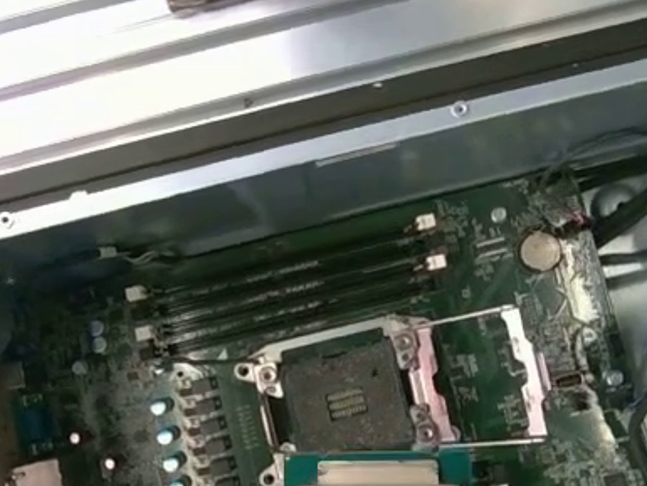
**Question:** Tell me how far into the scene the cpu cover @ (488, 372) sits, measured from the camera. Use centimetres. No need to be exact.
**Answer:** About 33 centimetres.

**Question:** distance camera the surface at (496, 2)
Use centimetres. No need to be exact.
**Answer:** About 38 centimetres.

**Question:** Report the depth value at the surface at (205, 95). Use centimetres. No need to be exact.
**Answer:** About 38 centimetres.

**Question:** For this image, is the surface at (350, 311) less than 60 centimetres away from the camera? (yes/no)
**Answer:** Yes.

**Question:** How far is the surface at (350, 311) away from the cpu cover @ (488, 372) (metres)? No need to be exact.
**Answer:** About 0.08 metres.

